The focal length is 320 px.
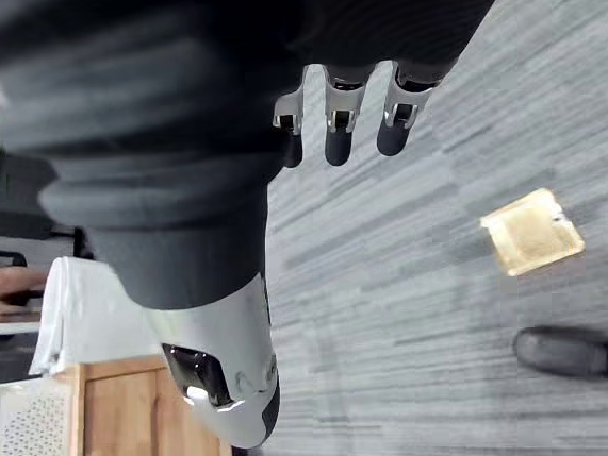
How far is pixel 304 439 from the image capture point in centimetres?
78.9

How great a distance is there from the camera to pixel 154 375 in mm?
855

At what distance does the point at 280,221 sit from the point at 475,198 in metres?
0.563

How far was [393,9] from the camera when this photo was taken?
60 millimetres

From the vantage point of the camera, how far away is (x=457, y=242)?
619mm

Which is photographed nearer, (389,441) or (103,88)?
(103,88)

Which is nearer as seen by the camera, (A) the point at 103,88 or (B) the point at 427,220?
(A) the point at 103,88

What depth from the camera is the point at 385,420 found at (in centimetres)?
65.8

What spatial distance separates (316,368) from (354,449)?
0.620 feet

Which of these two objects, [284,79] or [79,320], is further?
[79,320]

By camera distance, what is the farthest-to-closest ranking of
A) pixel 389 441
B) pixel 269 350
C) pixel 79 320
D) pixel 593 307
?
pixel 79 320 → pixel 389 441 → pixel 593 307 → pixel 269 350

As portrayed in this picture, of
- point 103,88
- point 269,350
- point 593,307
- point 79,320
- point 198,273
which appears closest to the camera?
point 103,88

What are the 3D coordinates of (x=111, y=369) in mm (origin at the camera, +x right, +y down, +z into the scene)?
(-479, 353, 788)

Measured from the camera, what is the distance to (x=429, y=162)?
2.259 ft

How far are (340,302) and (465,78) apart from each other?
562 millimetres

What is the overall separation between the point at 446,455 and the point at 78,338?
4.319 ft

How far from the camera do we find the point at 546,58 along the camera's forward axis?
22.50 inches

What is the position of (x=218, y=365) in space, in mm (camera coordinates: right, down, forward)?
(-24, 38, 88)

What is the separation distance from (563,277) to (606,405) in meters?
0.186

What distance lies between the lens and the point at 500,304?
55.3 centimetres

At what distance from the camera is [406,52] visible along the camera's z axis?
0.260ft

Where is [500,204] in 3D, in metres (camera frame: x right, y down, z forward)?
(0.355, -0.042, 0.579)

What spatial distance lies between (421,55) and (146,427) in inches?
38.29
